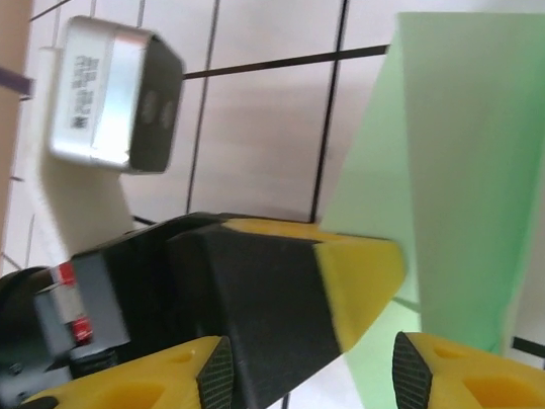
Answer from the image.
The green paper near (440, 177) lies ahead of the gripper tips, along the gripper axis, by 0.07 meters.
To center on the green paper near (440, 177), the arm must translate right.
